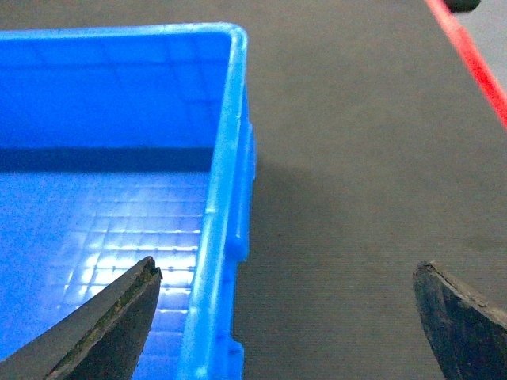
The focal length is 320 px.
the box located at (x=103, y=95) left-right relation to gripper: left
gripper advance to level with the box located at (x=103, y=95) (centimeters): 28.3
